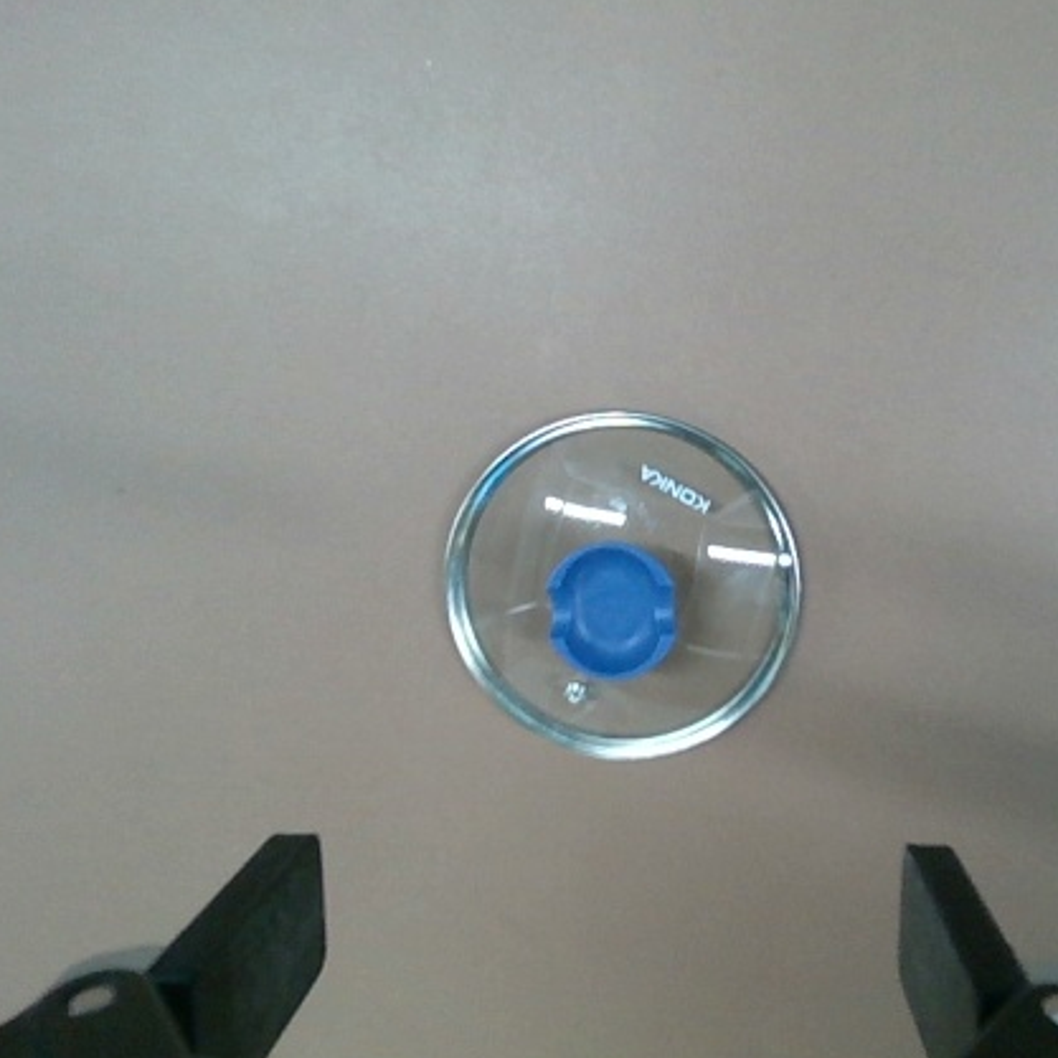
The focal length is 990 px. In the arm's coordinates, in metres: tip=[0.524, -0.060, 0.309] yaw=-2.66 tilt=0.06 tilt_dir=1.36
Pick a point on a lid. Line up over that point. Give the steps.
Lid: at (615, 612)
Spot straight below the gripper: (679, 568)
Gap right in the image ≈ -0.027 m
Gap up in the image ≈ -0.011 m
Image right, in the arm's axes = (cos(yaw), sin(yaw)) = (cos(-2.66), sin(-2.66)) = (-0.886, -0.463)
Image up, in the arm's axes = (-sin(yaw), cos(yaw)) = (0.463, -0.886)
Move = gap right × image right + gap up × image up = -0.027 × (-0.886, -0.463) + (-0.011) × (0.463, -0.886) = (0.019, 0.022) m
Target = tip + move = (0.524, -0.060) + (0.019, 0.022) = (0.543, -0.038) m
Distance to move = √(0.019² + 0.022²) = 0.029 m
Lined up before moving (within 0.02 m)? 0.029 ≥ 0.02, so no
